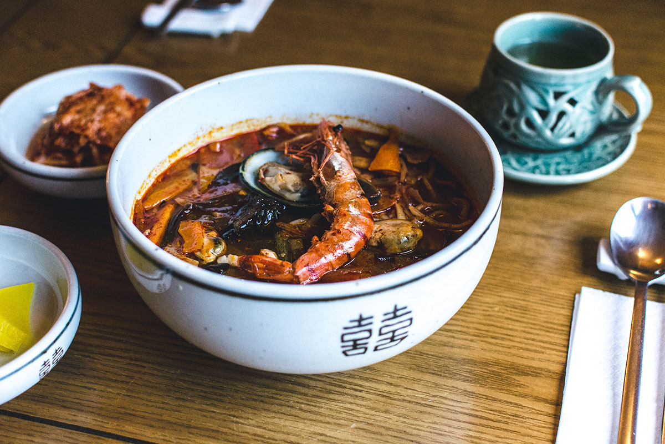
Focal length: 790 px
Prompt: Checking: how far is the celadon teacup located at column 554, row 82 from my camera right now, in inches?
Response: 18.8 inches

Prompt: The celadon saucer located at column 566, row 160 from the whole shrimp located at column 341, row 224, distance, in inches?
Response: 7.3 inches

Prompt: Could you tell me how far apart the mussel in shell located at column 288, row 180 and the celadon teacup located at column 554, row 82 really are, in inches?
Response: 6.9 inches

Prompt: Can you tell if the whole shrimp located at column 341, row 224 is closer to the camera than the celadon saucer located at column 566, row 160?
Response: yep

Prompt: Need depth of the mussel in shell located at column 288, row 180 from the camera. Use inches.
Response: 17.0 inches

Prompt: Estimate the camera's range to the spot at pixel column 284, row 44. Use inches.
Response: 24.8 inches

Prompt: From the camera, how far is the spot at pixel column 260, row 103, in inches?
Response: 18.1 inches

